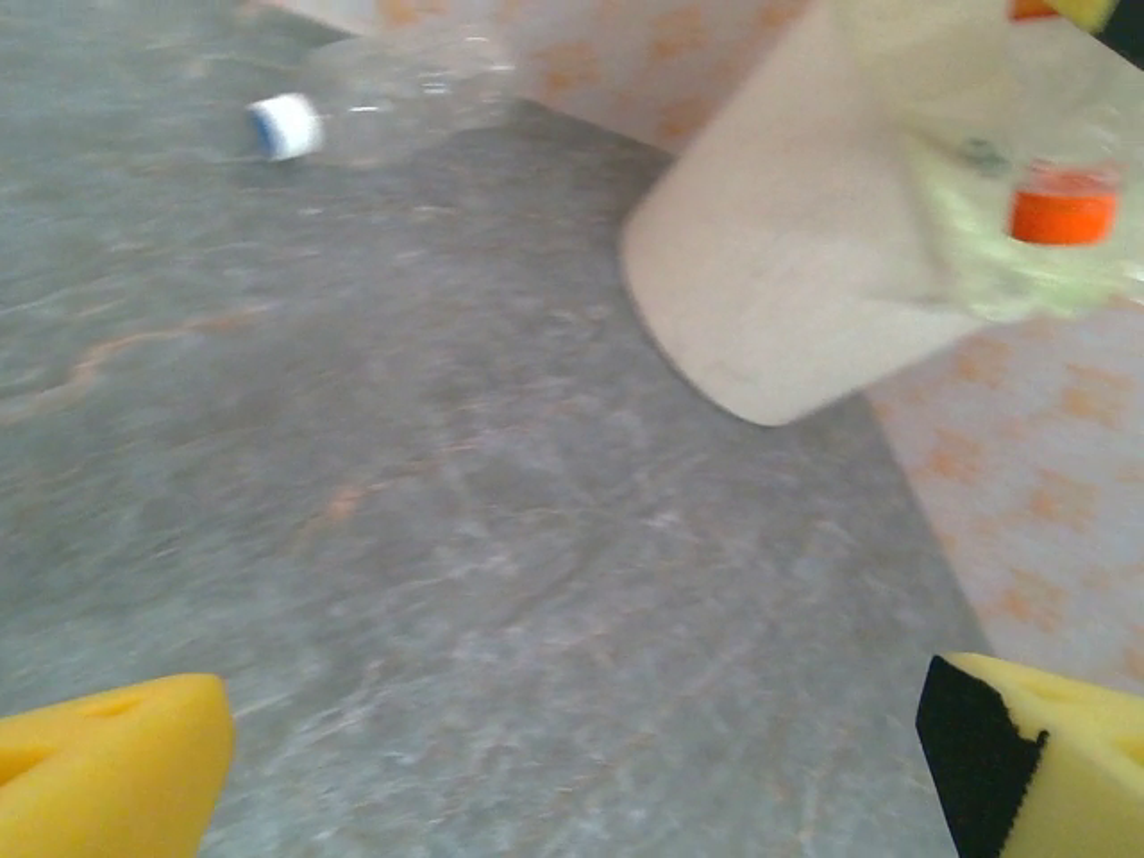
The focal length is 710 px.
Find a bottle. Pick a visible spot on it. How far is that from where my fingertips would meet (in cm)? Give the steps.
Where the fingertips would meet: pixel (572, 690), depth ≈ 9.4 cm
Bottle: pixel (376, 99), depth ≈ 38.5 cm
Forward = object depth − fingertip depth = 38.5 − 9.4 = 29.1 cm
Right of the fingertips ≈ -10.4 cm
Down from the fingertips ≈ -21.7 cm
Straight-line distance = √(forward² + right² + down²) = √(29.1² + (-10.4)² + (-21.7)²) = 37.8 cm
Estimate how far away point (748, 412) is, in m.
0.533
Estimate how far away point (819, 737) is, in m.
0.427
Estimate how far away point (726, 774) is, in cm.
37.1
